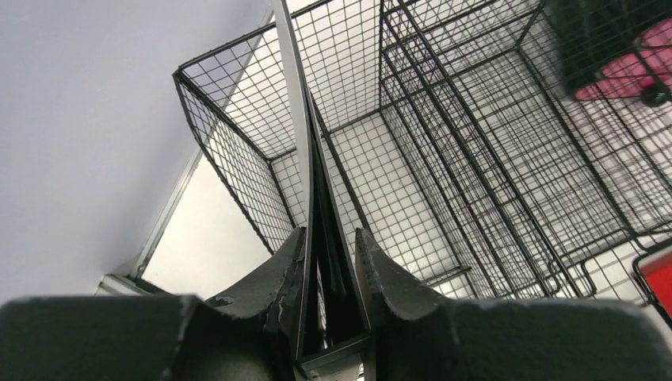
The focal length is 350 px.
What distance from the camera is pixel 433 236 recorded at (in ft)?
1.518

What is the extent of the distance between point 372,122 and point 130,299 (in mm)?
492

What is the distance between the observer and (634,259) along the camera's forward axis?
16.69 inches

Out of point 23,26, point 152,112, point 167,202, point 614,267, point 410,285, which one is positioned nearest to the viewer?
point 410,285

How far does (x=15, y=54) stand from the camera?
1.024ft

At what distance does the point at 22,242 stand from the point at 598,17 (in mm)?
699

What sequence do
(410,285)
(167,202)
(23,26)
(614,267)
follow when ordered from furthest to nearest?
1. (167,202)
2. (614,267)
3. (23,26)
4. (410,285)

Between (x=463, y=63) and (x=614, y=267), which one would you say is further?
(x=463, y=63)

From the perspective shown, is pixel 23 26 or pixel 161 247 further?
pixel 161 247

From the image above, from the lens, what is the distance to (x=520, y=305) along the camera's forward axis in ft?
0.109

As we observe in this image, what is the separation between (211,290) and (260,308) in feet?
1.532

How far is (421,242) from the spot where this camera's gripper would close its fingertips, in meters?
0.335

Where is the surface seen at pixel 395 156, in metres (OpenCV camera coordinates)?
(0.077, -0.053, 0.493)

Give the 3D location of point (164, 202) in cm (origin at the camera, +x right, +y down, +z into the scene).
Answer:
(-29.1, 1.3, 56.4)

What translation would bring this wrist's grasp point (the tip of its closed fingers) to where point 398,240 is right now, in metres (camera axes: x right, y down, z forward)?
(0.079, 0.045, 0.317)

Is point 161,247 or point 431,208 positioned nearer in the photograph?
point 431,208

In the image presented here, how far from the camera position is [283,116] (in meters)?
0.504

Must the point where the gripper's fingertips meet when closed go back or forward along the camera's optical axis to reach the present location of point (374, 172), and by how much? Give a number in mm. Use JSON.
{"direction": "forward", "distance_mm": 342}

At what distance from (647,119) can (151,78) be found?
675mm

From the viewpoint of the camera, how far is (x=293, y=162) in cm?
51.3

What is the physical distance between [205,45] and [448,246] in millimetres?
468

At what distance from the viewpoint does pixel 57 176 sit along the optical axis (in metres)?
0.386

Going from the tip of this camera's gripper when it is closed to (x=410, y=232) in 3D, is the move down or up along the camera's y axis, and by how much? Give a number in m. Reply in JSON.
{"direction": "down", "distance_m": 0.034}

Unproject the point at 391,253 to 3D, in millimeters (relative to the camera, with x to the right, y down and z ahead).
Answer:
(67, 80, 464)

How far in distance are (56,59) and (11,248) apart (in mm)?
207

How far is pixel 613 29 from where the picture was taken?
14.84 inches

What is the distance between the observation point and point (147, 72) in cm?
45.0
